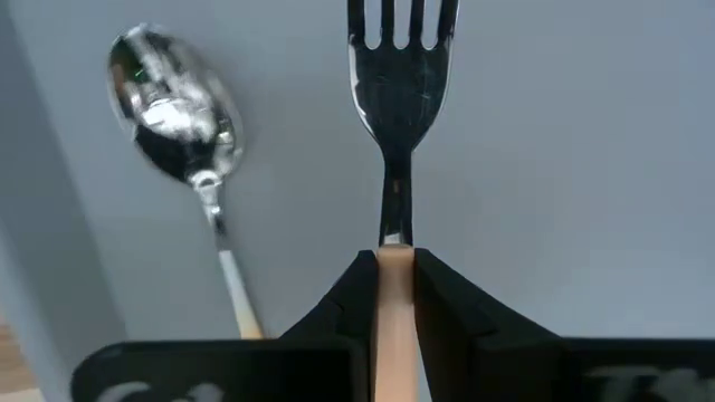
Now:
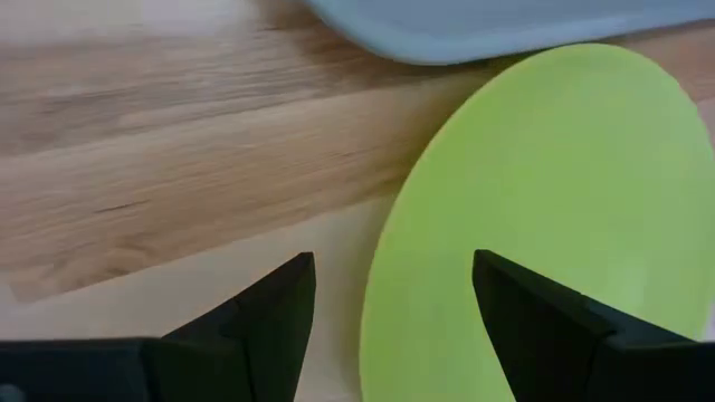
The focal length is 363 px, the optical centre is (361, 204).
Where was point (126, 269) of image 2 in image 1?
out of view
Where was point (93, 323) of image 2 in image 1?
out of view
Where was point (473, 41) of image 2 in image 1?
out of view
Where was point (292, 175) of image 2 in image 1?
out of view
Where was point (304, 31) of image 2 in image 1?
out of view
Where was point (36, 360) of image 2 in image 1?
on the gripper
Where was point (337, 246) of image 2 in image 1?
out of view
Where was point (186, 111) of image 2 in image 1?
out of view
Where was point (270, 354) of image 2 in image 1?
on the gripper
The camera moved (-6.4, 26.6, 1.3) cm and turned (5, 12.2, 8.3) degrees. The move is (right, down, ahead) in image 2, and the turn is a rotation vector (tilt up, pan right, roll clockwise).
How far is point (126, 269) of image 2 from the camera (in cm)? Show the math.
Match in image 1: out of view, so can't triangulate
Depth: about 13.1 cm
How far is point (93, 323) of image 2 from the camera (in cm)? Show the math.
Match in image 1: out of view, so can't triangulate
Depth: about 12.8 cm
